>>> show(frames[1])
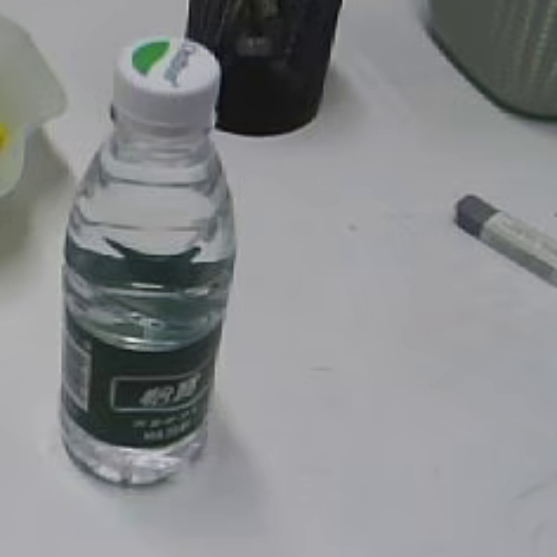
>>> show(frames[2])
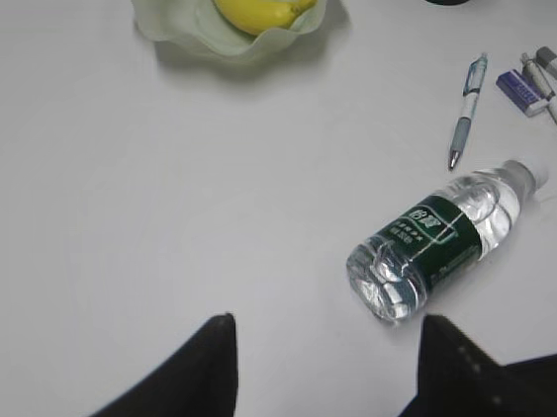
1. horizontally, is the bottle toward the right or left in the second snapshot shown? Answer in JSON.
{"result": "right"}
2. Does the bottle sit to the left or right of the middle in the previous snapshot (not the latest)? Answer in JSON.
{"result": "left"}
